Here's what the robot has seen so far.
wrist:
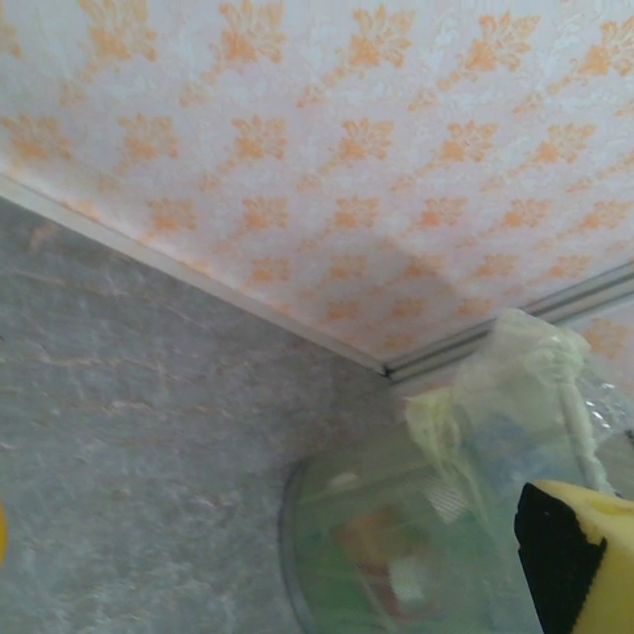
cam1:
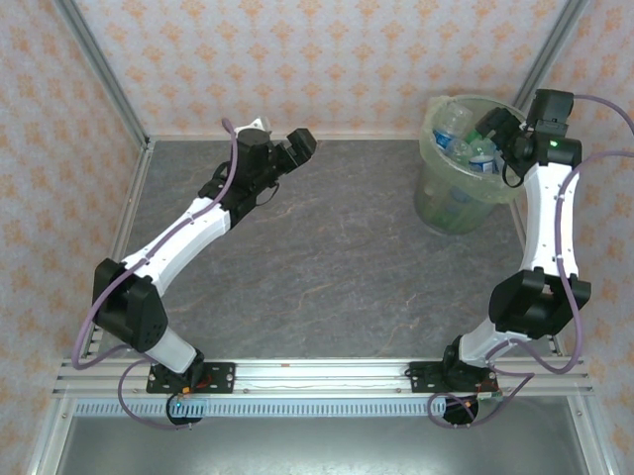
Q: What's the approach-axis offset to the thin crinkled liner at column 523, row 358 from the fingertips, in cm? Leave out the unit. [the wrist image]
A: 27.9
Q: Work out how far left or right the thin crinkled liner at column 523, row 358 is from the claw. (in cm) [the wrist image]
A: right by 20.4
